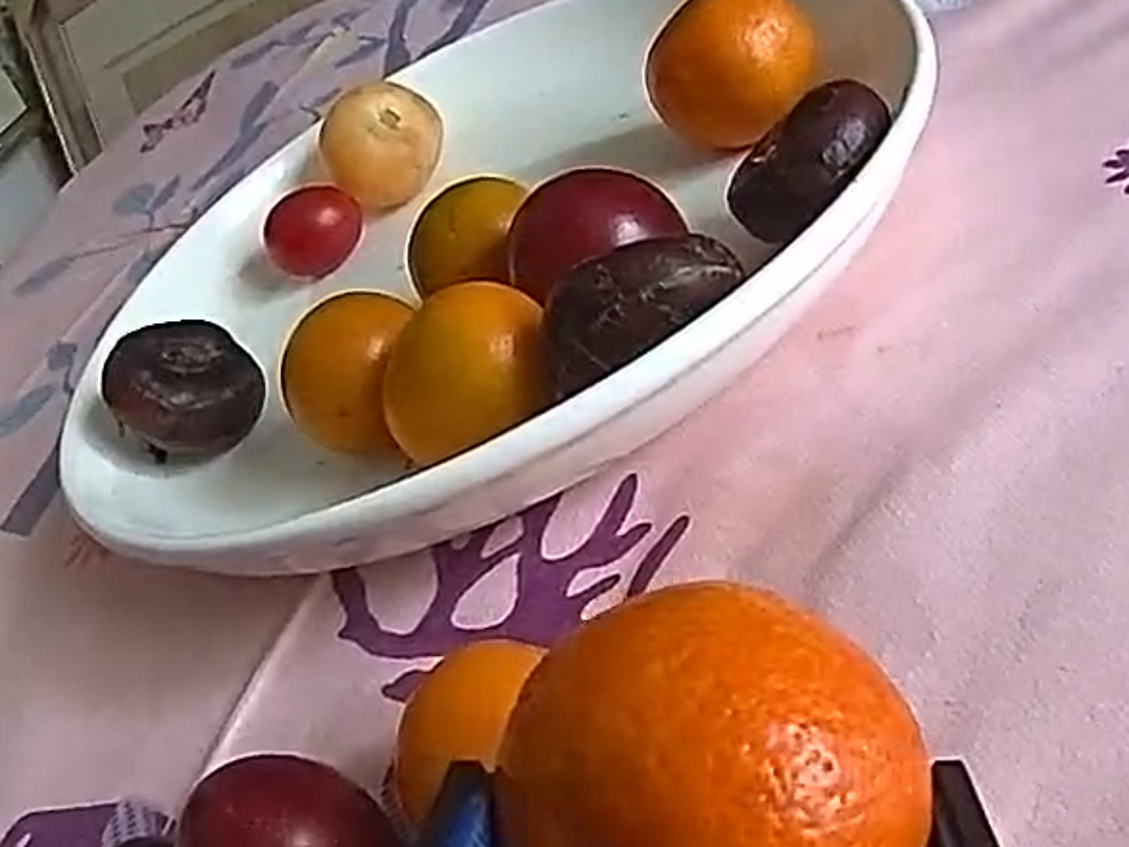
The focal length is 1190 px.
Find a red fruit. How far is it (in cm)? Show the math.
Pixel: (591, 210)
Edge pixels: (508, 258), (658, 188)
Apparent size = sqrt((658 - 508)**2 + (258 - 188)**2) = 166 px
Physical size ~ 3.5 cm
Distance = focal length * physical size / apparent size = 1190 * 3.5 / 166 = 25.1 cm
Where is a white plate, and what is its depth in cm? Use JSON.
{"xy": [537, 99], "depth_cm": 38.3}
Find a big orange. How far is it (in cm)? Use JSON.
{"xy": [708, 784], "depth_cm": 9.8}
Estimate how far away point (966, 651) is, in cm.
18.5
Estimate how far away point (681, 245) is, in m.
0.215
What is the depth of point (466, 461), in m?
0.203
